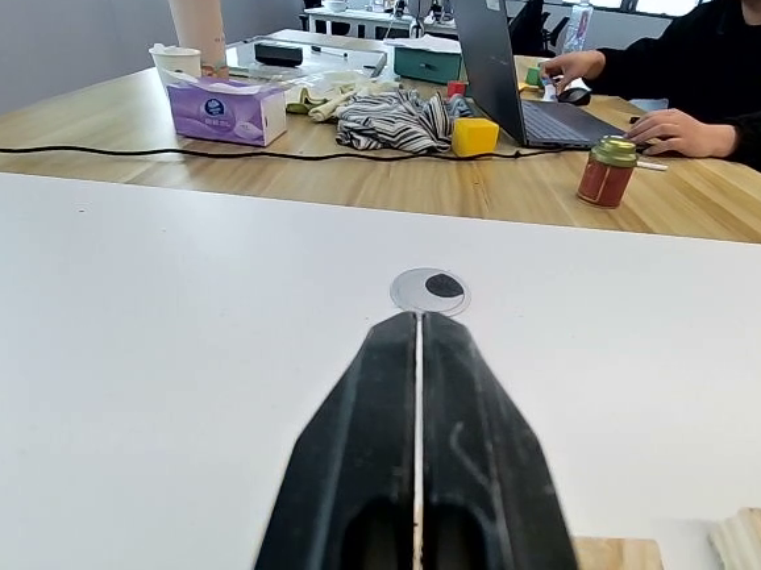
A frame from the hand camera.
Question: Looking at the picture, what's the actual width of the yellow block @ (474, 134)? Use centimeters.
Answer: It's about 6.2 cm across.

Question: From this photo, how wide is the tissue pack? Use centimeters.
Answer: I'd put it at 7.5 cm.

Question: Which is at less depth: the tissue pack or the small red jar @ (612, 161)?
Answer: Looks like the small red jar.

